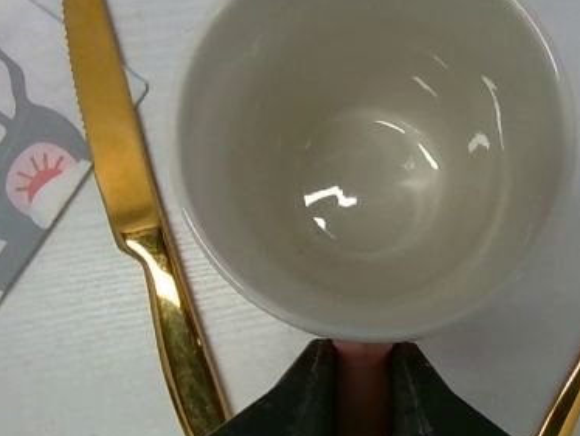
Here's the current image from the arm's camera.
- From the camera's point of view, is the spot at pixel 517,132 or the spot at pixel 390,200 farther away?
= spot at pixel 390,200
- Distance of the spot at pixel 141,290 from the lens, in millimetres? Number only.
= 227
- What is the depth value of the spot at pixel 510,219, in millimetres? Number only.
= 129
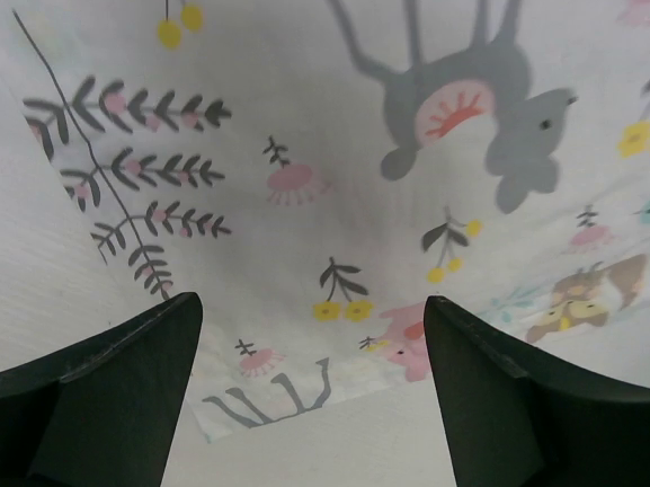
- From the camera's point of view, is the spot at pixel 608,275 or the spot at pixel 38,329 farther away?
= spot at pixel 608,275
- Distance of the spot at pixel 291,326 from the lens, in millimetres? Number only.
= 219
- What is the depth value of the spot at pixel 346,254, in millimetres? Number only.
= 203
